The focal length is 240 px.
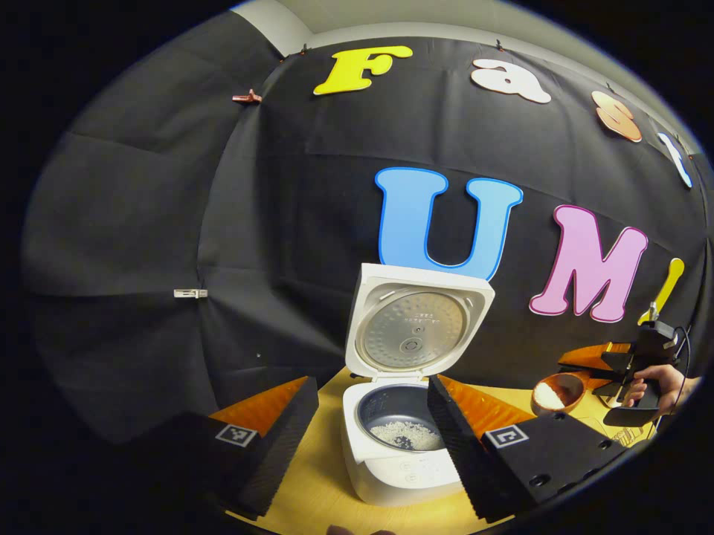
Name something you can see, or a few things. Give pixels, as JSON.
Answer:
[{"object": "wooden bowl", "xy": [557, 391]}, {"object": "white rice cooker", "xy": [404, 475]}]

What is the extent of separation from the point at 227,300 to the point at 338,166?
0.523 m

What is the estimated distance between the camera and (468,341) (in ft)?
1.338

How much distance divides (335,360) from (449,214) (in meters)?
0.625

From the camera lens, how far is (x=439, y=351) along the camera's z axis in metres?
0.423

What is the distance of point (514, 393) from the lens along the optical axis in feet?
1.726

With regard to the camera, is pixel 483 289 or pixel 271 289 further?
pixel 271 289

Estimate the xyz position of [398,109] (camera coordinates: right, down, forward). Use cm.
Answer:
(9.6, -46.1, 47.8)

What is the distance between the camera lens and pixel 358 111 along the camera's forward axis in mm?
512

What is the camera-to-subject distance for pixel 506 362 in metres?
0.519

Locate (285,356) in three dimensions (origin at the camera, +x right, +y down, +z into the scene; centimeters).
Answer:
(-24.6, 33.9, 73.3)

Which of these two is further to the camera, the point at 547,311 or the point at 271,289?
the point at 271,289

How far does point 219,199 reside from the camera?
0.583 m

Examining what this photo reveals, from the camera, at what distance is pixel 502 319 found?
494mm

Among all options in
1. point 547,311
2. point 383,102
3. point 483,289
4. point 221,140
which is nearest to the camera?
point 483,289

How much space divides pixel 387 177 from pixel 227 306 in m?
0.594

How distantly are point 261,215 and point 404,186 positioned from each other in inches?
16.34

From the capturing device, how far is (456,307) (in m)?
0.376
